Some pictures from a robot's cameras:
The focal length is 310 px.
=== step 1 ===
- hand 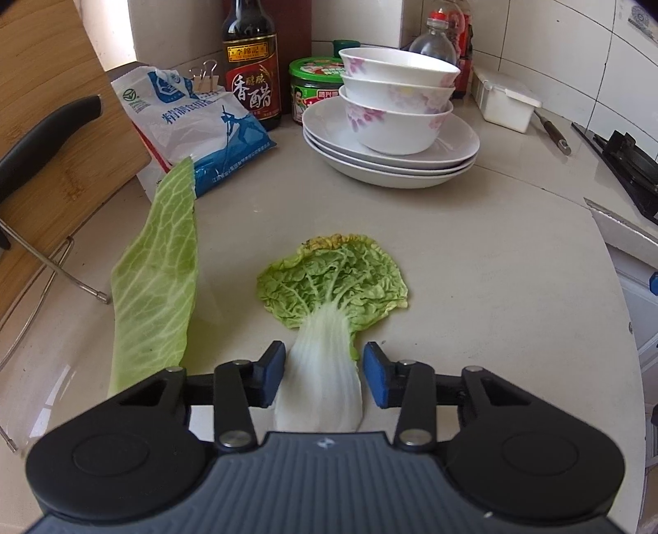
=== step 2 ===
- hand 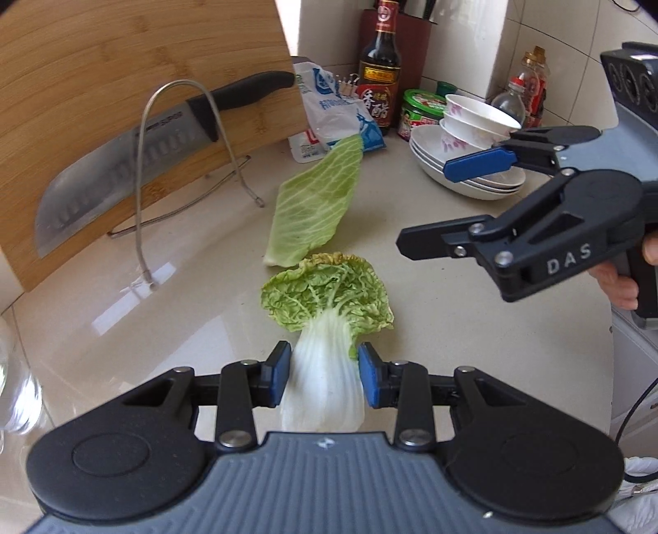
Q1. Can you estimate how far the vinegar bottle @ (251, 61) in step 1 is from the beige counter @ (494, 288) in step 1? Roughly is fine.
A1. approx 339 mm

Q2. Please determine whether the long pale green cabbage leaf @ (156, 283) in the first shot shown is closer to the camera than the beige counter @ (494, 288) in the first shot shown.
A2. Yes

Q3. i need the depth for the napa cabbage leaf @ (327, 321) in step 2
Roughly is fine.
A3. The napa cabbage leaf @ (327, 321) in step 2 sits about 173 mm away.

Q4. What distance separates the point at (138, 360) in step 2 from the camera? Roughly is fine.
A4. That's 191 mm.

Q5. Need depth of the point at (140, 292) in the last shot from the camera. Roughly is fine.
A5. Close to 231 mm.

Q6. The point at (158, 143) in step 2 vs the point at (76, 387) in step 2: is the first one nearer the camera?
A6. No

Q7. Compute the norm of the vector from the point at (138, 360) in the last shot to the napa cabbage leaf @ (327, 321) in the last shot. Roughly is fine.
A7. 145 mm or so.

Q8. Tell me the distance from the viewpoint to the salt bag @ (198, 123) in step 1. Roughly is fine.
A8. It's roughly 247 mm from the lens.

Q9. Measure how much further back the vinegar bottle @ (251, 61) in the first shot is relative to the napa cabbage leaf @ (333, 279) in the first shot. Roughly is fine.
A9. The vinegar bottle @ (251, 61) in the first shot is 97 mm farther back.

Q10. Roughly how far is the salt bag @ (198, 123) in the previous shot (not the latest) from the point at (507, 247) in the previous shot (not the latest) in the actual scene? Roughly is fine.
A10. That's roughly 301 mm.

